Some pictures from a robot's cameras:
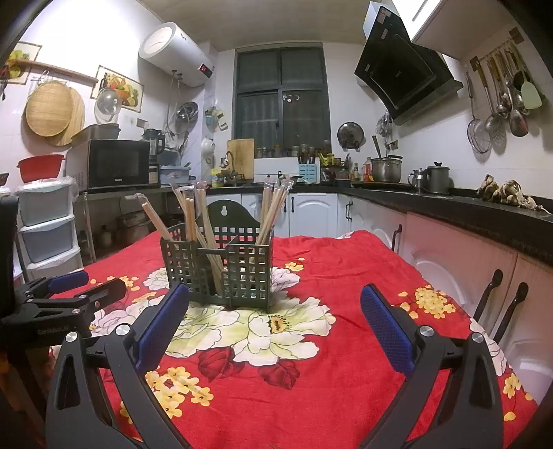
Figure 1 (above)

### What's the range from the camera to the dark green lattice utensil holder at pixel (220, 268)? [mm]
307

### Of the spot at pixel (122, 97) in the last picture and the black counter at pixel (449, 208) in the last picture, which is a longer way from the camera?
spot at pixel (122, 97) in the last picture

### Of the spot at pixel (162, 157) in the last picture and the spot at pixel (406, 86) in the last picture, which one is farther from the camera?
spot at pixel (162, 157) in the last picture

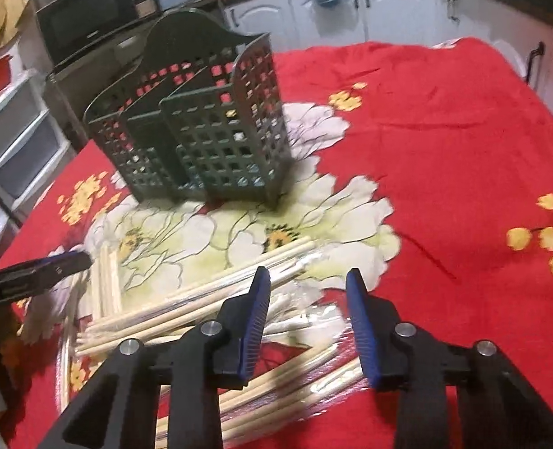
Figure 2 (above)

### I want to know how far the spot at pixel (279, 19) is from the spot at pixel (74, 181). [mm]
1491

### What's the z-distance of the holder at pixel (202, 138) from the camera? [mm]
189

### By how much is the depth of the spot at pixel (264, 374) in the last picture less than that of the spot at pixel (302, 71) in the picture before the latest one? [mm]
1973

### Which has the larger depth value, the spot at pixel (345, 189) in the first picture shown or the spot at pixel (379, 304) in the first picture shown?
spot at pixel (345, 189) in the first picture shown

